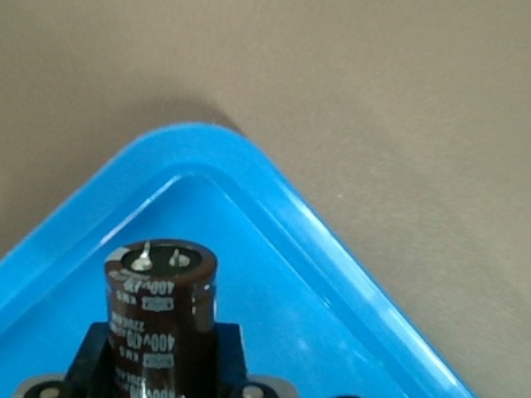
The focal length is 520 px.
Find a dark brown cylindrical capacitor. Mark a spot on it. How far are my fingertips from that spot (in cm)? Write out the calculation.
Where the fingertips would meet: at (163, 372), depth: about 16.4 cm
Dark brown cylindrical capacitor: at (160, 338), depth: about 12.8 cm
Forward = object depth - fingertip depth = 12.8 - 16.4 = -3.6 cm
Right of the fingertips: about 0.2 cm
Down from the fingertips: about -2.2 cm
Total distance = sqrt(forward^2 + right^2 + down^2) = sqrt((-3.6)^2 + 0.2^2 + (-2.2)^2) = 4.2 cm
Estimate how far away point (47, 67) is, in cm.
21.6
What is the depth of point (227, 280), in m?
0.229
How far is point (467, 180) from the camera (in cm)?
21.6
